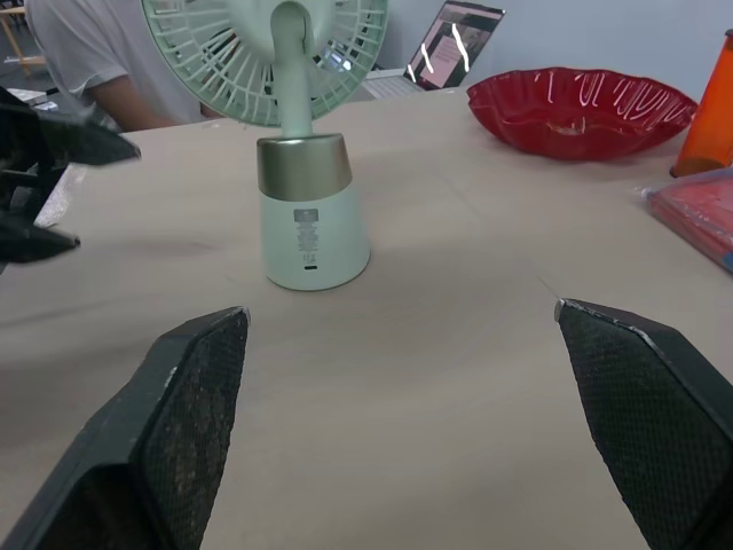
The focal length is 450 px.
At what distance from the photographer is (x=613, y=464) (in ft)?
0.261

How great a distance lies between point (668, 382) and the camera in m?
0.065

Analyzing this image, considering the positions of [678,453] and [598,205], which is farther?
[598,205]

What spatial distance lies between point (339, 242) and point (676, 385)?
249 mm

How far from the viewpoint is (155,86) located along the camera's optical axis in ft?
3.465

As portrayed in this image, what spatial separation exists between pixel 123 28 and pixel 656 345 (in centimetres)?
121.3

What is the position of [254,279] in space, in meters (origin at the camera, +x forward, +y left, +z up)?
(0.329, 0.083, 0.001)

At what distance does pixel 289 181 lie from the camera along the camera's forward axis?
282 mm

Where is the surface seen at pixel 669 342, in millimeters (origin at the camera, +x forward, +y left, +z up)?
(70, -47, -10)

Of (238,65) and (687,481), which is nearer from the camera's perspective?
(687,481)

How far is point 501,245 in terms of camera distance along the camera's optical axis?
0.357m

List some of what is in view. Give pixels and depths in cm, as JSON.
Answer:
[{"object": "person", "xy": [93, 64], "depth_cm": 93.9}]

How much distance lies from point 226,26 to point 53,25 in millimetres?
922

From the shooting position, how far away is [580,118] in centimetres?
54.8

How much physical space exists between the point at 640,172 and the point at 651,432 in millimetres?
481

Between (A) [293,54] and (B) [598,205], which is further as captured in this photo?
(B) [598,205]

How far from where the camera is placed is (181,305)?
30.8cm

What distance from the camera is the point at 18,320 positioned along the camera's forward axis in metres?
0.299
